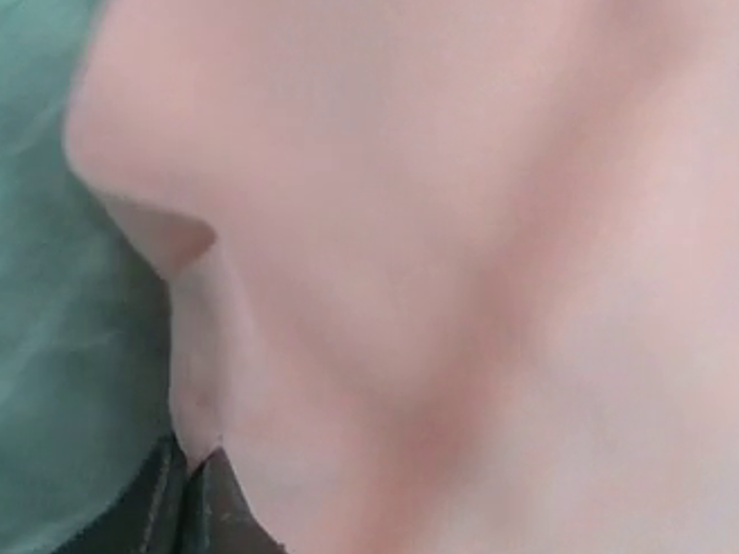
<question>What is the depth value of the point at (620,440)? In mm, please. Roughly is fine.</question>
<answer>238mm</answer>
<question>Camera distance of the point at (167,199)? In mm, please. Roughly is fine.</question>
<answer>175mm</answer>
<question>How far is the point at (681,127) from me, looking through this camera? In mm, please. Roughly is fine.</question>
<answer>219mm</answer>
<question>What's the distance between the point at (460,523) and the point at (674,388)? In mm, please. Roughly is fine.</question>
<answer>66mm</answer>
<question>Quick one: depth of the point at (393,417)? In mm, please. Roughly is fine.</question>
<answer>210mm</answer>
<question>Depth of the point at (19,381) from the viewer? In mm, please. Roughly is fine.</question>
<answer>172mm</answer>
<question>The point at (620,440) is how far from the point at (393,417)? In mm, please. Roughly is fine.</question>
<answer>67mm</answer>
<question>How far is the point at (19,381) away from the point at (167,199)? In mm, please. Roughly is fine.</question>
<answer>48mm</answer>
